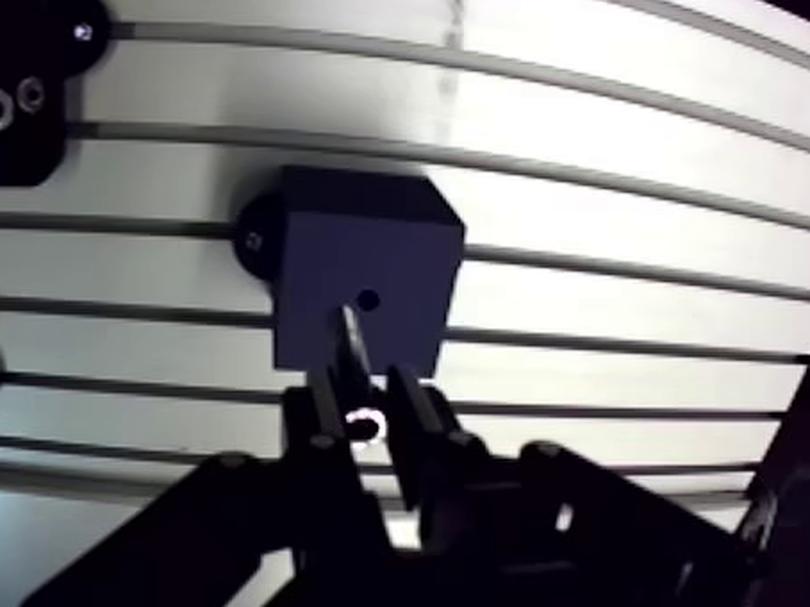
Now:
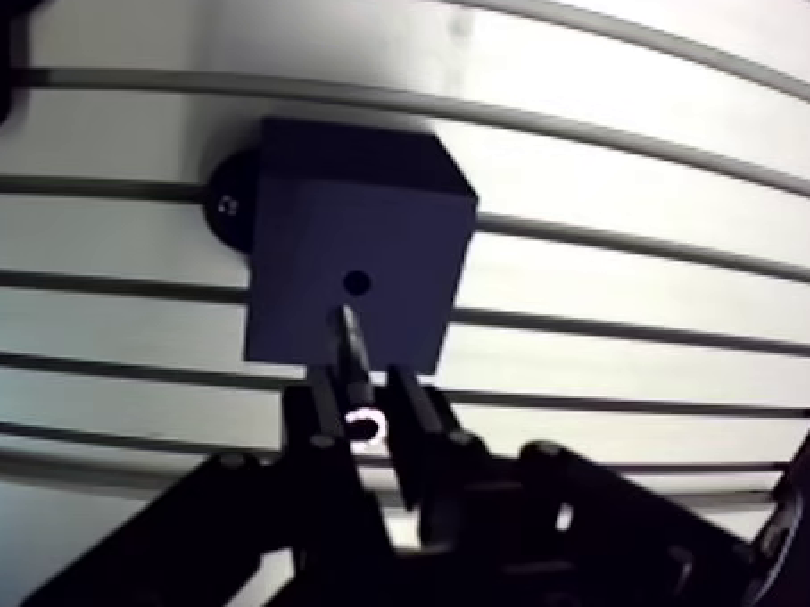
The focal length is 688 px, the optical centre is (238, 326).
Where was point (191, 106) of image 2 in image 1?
[221, 155]
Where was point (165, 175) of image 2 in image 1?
[198, 215]
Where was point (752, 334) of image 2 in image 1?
[716, 344]
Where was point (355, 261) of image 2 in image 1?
[365, 281]
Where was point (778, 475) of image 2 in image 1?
[750, 475]
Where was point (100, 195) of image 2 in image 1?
[141, 233]
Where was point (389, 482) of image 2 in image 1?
[392, 489]
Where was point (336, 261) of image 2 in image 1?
[347, 282]
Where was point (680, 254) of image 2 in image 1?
[646, 274]
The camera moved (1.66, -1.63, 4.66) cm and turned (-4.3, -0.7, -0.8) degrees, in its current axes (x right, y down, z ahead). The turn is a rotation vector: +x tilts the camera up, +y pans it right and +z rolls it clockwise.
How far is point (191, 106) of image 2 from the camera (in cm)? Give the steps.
In image 1: (221, 155)
Lens distortion: too large to triangulate
Estimated depth ≈ 27.5 cm
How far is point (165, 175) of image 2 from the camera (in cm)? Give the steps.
In image 1: (198, 215)
Lens distortion: small
With the camera's turn undone = (198, 215) rotated by (4.3, 0.7, 0.8) degrees = (208, 161)
Shift in x = 208 − 165 = 43 px
Pixels from centre = 208 − 238 = -30 px
Depth = (focal length × move right − pixels from centre × move ahead) ÷ shift = (688 × 1.66 − (-30) × 4.66) ÷ 43 = (1142.08 − (-139.8)) ÷ 43 = 1281.88 ÷ 43 = 29.8 cm
